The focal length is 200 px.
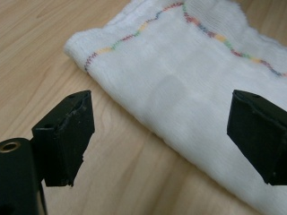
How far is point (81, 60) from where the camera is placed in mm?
154

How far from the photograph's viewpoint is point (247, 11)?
0.666 feet

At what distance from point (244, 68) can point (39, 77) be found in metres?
0.178

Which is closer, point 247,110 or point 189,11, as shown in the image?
point 247,110

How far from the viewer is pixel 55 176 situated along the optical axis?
0.072 metres

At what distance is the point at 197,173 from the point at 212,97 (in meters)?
0.056

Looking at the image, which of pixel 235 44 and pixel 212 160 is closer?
pixel 212 160

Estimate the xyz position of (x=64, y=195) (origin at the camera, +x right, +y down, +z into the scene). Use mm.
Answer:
(-52, 58, 128)

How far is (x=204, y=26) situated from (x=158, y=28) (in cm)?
4.7

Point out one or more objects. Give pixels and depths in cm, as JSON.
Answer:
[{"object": "cloth", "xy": [208, 89], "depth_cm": 14.8}]

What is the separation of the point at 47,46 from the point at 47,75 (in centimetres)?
3.6

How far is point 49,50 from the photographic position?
0.612 feet

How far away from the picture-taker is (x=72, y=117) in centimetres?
7.7

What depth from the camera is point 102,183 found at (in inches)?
5.14

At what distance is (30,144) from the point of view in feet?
0.220

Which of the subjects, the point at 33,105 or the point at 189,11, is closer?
the point at 33,105

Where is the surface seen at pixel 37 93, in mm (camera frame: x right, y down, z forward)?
(-89, -12, 165)

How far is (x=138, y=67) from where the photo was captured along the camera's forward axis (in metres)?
0.154
